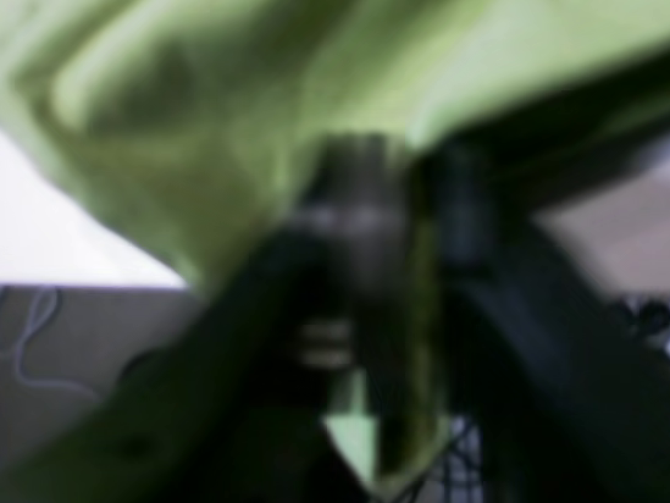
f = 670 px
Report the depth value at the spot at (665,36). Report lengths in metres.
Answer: Approximately 0.103 metres
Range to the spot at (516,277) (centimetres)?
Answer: Approximately 7.9 centimetres
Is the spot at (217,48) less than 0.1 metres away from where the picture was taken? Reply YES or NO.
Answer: NO
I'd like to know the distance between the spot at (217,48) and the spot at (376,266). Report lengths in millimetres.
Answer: Approximately 75 millimetres
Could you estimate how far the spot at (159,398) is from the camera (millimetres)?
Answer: Approximately 69 millimetres
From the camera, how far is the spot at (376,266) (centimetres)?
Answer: Approximately 9.2 centimetres
